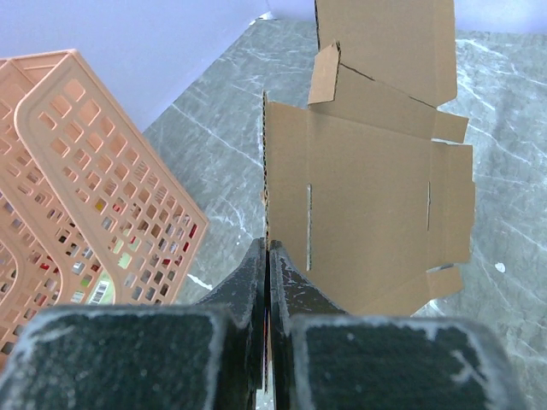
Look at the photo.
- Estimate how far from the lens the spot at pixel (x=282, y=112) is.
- about 16.4 centimetres
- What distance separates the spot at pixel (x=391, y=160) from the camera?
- about 24.4 centimetres
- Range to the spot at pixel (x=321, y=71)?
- about 18.3 centimetres
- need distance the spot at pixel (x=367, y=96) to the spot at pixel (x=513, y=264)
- about 26.2 centimetres
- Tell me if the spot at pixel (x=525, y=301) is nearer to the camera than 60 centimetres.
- yes
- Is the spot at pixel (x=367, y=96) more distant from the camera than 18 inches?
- no
